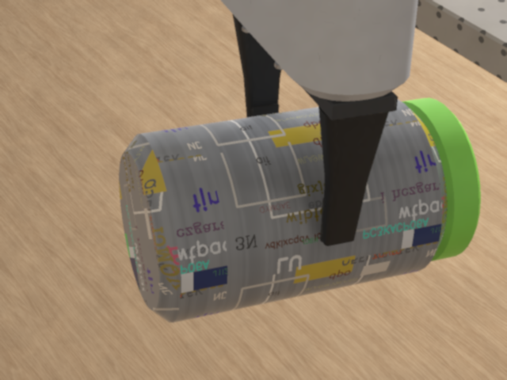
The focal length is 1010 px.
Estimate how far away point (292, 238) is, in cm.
36.8
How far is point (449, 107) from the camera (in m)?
2.19
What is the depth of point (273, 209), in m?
0.36
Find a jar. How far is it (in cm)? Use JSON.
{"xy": [264, 208], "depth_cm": 36.3}
